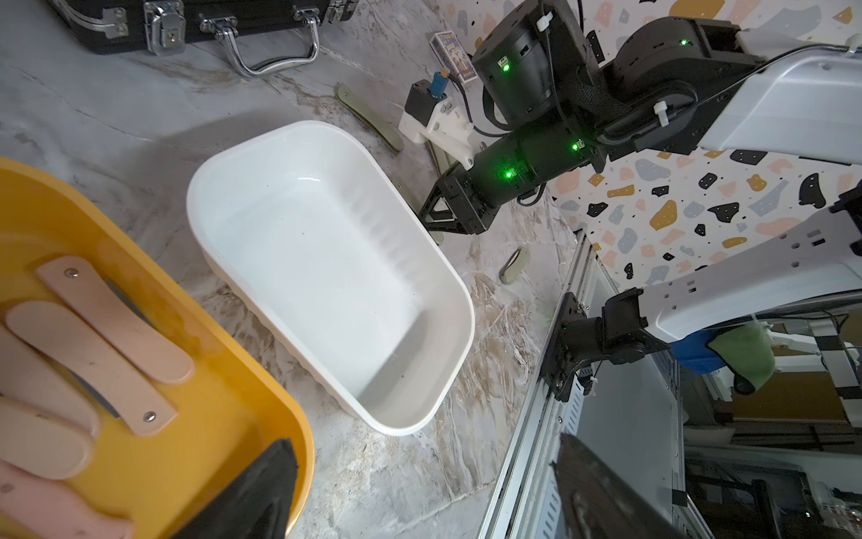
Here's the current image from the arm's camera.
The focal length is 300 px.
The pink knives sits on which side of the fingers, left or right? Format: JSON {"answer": "left"}
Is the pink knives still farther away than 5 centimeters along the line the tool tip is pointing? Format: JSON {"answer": true}
